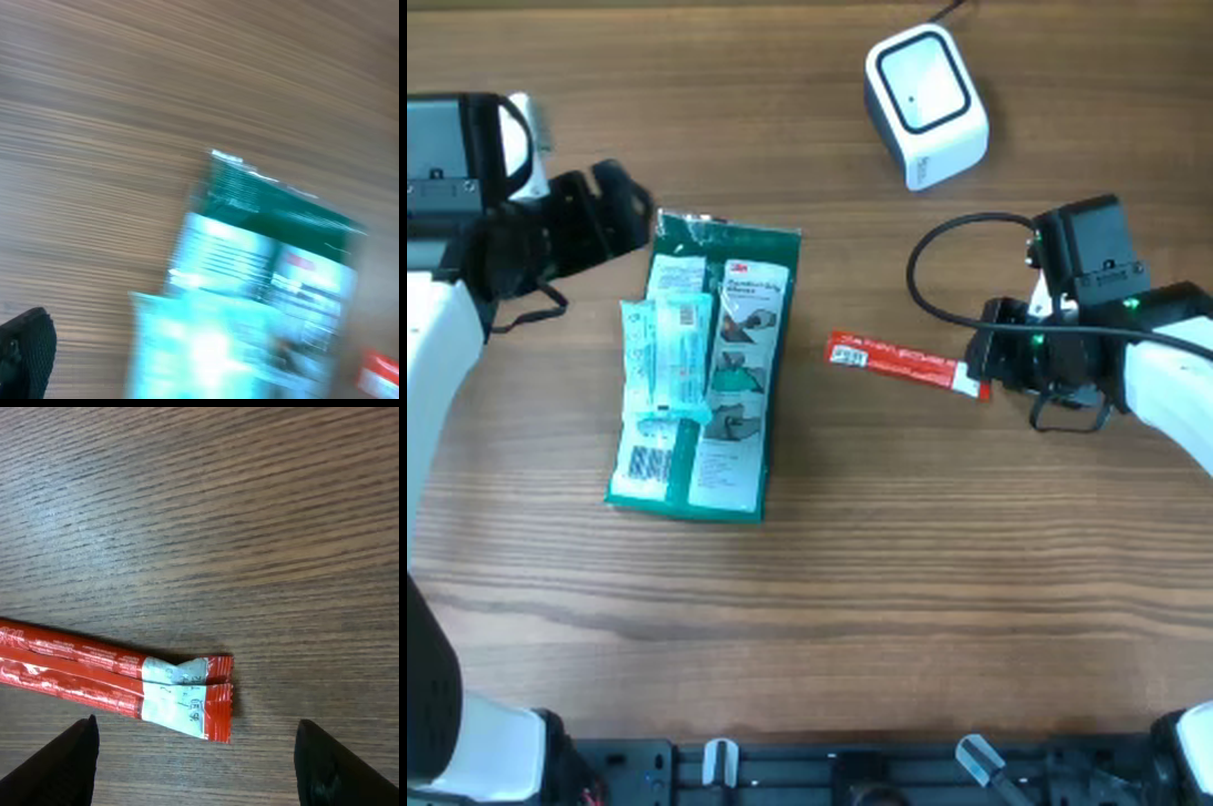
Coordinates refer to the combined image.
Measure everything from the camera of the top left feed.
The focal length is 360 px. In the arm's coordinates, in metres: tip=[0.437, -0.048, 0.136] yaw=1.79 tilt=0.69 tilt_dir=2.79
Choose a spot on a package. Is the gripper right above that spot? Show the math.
Package: pixel (256, 276)
Going straight down, the gripper lands at: (138, 275)
Gap right in the image ≈ 0.079 m
Gap up in the image ≈ -0.002 m
Image right, in the arm's axes = (cos(yaw), sin(yaw)) = (cos(1.79), sin(1.79)) = (-0.217, 0.976)
Image up, in the arm's axes = (-sin(yaw), cos(yaw)) = (-0.976, -0.217)
Move = gap right × image right + gap up × image up = 0.079 × (-0.217, 0.976) + (-0.002) × (-0.976, -0.217) = (-0.015, 0.078) m
Goal = tip + move = (0.437, -0.048) + (-0.015, 0.078) = (0.422, 0.030) m
Distance to move = √((-0.015)² + 0.078²) = 0.079 m
Lined up (within 0.02 m)? 0.079 ≥ 0.02, so no
